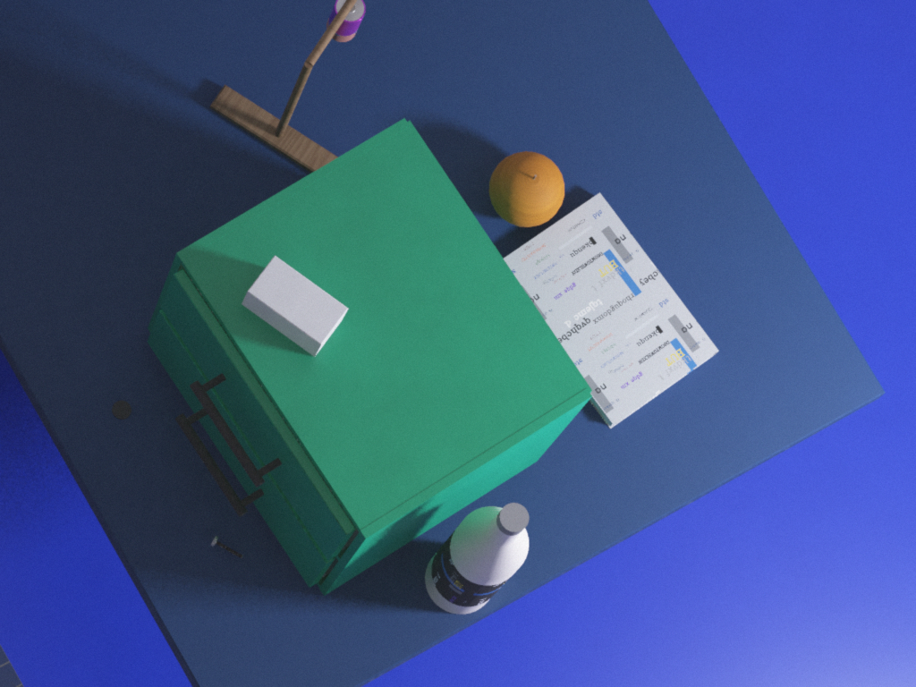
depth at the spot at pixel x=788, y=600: 4.79m
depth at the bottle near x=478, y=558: 3.87m
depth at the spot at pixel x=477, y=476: 3.88m
